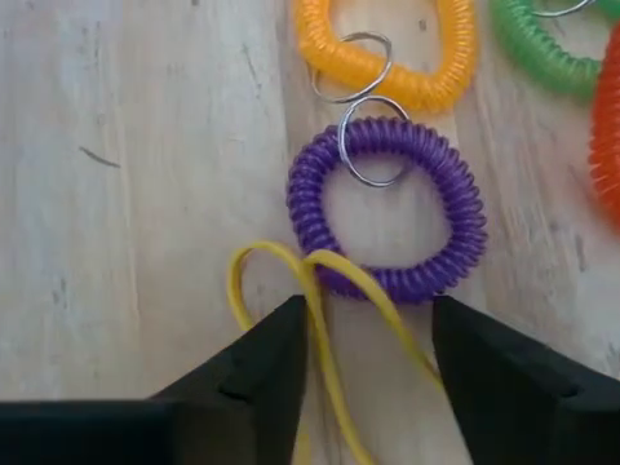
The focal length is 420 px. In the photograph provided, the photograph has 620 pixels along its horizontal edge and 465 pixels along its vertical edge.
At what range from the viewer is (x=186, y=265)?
0.390 feet

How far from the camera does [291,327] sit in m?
0.085

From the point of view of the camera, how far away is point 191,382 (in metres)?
0.063

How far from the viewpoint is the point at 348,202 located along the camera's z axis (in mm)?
116

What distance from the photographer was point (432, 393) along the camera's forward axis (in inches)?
4.24

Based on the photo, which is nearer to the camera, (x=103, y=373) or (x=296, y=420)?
(x=296, y=420)

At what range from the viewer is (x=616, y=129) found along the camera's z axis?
0.097 metres

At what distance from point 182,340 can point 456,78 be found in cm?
10.3

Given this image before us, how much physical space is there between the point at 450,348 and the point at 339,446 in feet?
0.138

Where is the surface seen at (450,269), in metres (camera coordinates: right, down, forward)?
(0.036, 0.010, 0.107)

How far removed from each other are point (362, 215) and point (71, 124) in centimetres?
9.0

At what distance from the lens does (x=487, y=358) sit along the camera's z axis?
0.245 ft

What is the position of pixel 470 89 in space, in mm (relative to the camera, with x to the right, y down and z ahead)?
(45, -40, 115)

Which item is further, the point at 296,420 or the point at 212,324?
the point at 212,324

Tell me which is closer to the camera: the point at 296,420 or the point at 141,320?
the point at 296,420

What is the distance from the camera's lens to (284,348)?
0.076 m

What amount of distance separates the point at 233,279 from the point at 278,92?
0.055m

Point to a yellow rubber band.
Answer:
(318,310)

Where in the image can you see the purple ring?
[388, 212]
